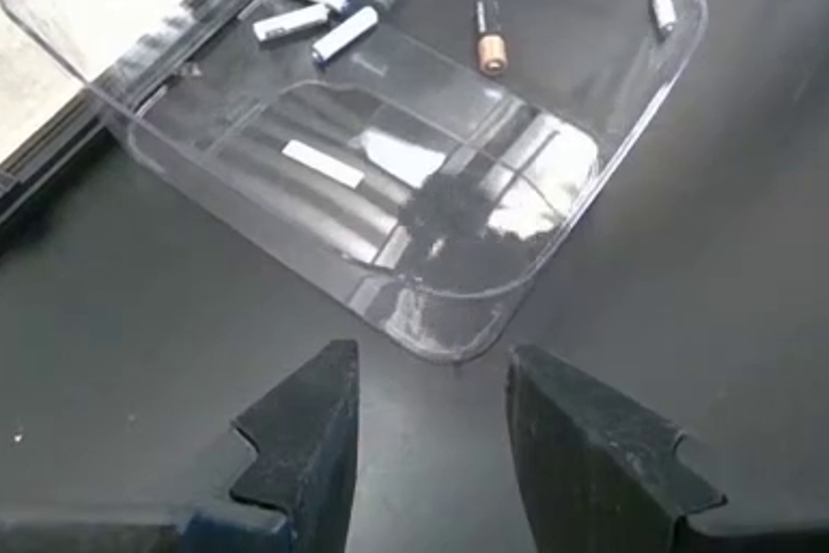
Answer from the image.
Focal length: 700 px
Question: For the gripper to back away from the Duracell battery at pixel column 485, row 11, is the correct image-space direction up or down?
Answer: down

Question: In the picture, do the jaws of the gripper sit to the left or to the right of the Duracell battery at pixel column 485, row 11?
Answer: left

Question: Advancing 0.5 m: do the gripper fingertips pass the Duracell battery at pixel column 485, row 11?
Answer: yes

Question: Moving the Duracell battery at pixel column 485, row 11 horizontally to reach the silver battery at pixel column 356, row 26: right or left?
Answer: left

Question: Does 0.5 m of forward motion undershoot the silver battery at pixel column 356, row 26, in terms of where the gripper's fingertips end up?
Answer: no

